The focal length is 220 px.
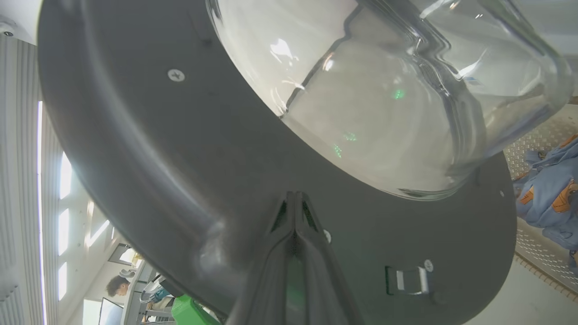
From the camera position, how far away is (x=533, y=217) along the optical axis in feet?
1.13

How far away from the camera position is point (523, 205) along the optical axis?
1.233 ft

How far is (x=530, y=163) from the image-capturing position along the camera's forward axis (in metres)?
0.37

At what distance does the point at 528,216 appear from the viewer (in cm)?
35.5
